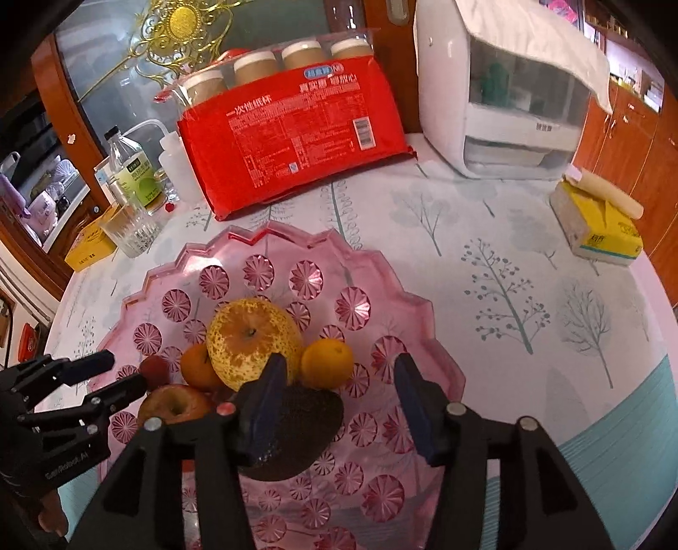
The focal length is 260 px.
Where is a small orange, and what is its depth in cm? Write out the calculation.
Location: (327, 364)
Endpoints: (300, 362), (353, 365)
Size in pixels = √((353 - 300)² + (365 - 362)²) = 53 px
Physical size ≈ 3.3 cm
Depth = focal length × physical size / size in pixels = 260 × 3.3 / 53 = 16.2 cm
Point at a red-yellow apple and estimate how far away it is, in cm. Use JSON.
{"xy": [174, 404], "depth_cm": 13.3}
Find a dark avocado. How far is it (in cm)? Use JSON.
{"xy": [305, 427], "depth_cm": 12.8}
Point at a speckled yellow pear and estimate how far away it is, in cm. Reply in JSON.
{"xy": [250, 339], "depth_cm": 14.8}
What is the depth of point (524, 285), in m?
0.21
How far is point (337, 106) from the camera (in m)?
0.26
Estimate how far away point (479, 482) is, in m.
0.04
